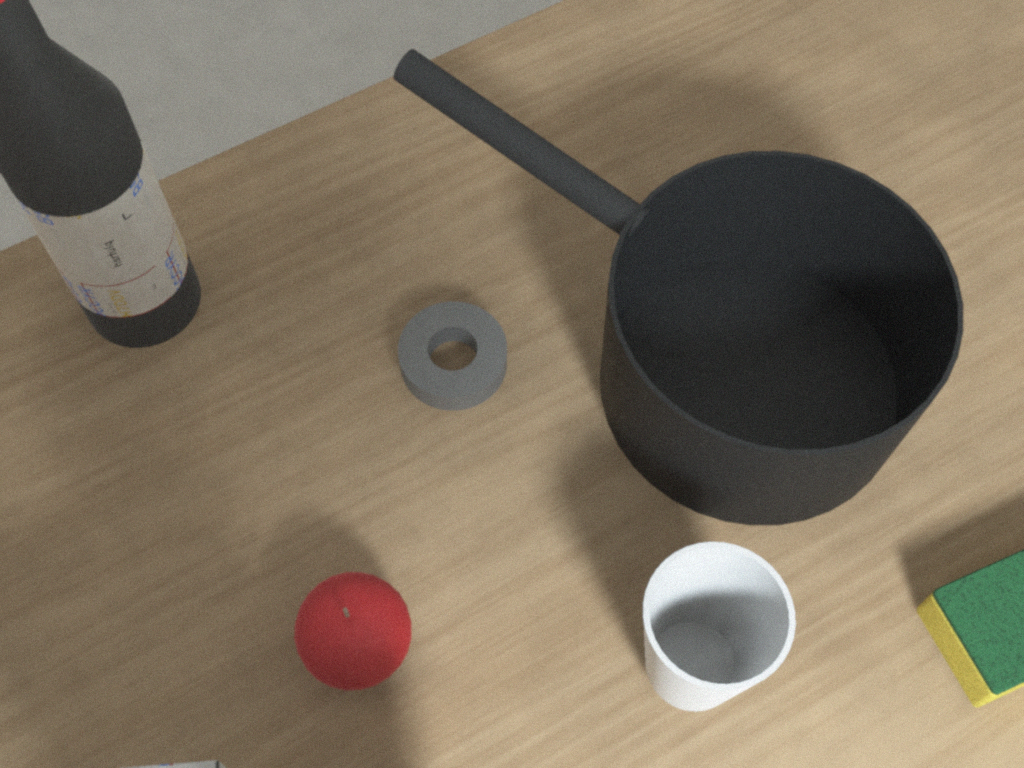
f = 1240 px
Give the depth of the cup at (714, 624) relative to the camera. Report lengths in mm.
719 millimeters
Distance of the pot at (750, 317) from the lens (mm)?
820 millimeters
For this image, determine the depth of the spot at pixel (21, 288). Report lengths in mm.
831 millimeters
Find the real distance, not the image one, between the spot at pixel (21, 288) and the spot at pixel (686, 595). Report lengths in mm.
485 millimeters
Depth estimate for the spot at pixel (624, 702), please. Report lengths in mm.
708 millimeters
